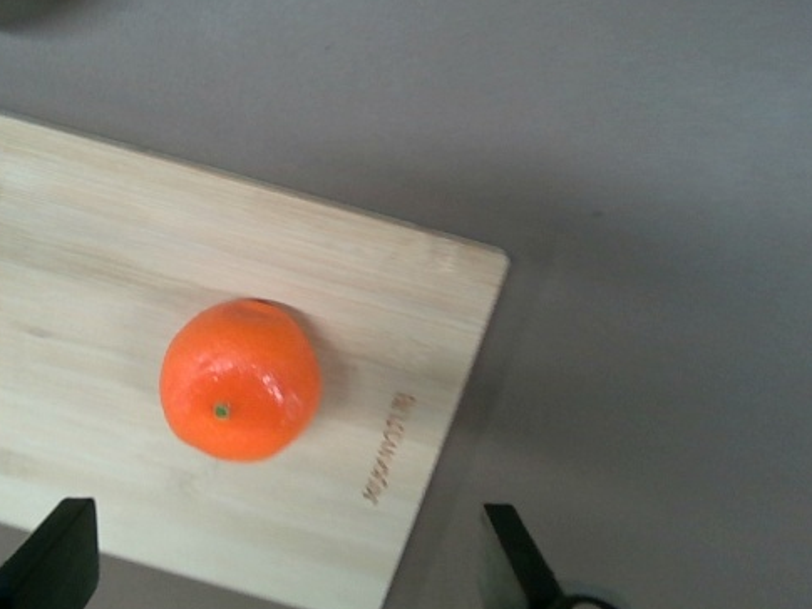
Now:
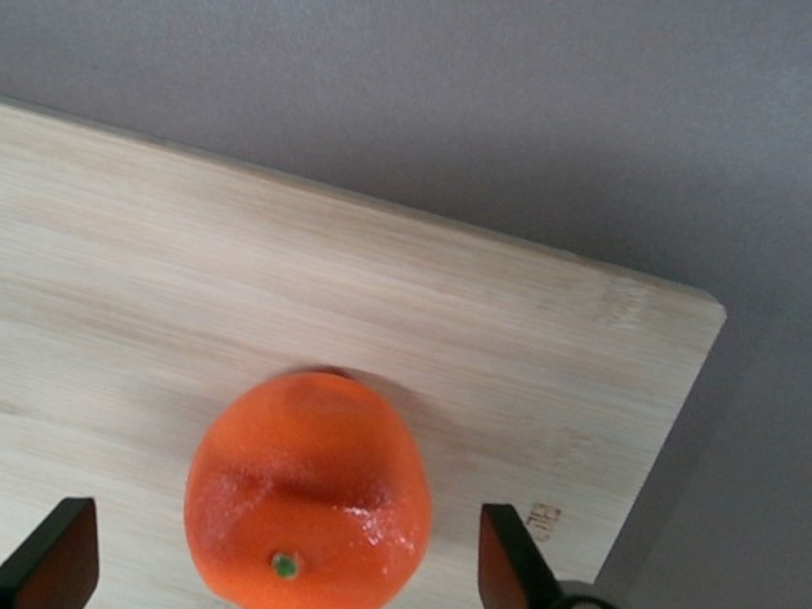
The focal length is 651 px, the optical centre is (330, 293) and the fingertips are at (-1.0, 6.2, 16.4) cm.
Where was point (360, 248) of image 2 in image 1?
[274, 219]
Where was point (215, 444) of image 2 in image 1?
[180, 341]
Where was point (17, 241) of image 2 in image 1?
[49, 216]
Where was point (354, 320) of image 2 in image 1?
[271, 267]
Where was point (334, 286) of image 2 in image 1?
[258, 245]
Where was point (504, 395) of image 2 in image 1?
[371, 317]
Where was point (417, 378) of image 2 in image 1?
[314, 306]
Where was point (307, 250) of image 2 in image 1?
[240, 221]
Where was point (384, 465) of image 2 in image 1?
[284, 353]
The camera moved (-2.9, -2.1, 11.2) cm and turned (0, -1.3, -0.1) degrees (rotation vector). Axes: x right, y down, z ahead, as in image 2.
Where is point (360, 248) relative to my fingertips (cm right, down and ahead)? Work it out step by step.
Match in image 1: (274, 219)
Lens distortion: small
Without the rotation = (274, 219) rotated by (0, 1.3, 0.1) degrees = (289, 219)
Disparity in x = 289 - 360 = -71 px
Pixels from centre = 289 - 330 = -41 px
Depth = (focal length × move right - pixels from centre × move ahead) / disparity = (651 × (-2.9) - (-41) × 11.2) / (-71) = (-1887.9 - (-459.2)) / (-71) = -1428.7 / (-71) = 20.1 cm
Right of the camera = (x - centre x) × depth / focal length = (360 - 330) × 20.1 / 651 = 0.9 cm
Down from the camera = (y - centre y) × depth / focal length = (248 - 293) × 20.1 / 651 = -1.4 cm
Offset = (right, down, depth) - fingertips = (0.9, -1.4, 20.1) - (-1.0, 6.2, 16.4) = (1.9, -7.6, 3.7) cm
Is that point where the fingertips would close? no
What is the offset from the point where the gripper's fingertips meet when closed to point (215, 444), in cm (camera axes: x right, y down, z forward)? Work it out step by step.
Match in image 1: (180, 341)
Lens distortion: small
Without the rotation = (180, 341) rotated by (0, 1.3, 0.1) degrees = (195, 341)
Disparity in y = 341 - 444 = -103 px
Pixels from centre = 341 - 293 = 48 px
Depth = (focal length × move down - pixels from centre × move ahead) / disparity = (651 × (-2.1) - 48 × 11.2) / (-103) = (-1367.1 - 537.6) / (-103) = -1904.7 / (-103) = 18.5 cm
Right of the camera = (x - centre x) × depth / focal length = (215 - 330) × 18.5 / 651 = -3.3 cm
Down from the camera = (y - centre y) × depth / focal length = (444 - 293) × 18.5 / 651 = 4.3 cm
Offset = (right, down, depth) - fingertips = (-3.3, 4.3, 18.5) - (-1.0, 6.2, 16.4) = (-2.3, -1.9, 2.1) cm
Is that point where the fingertips would close? no
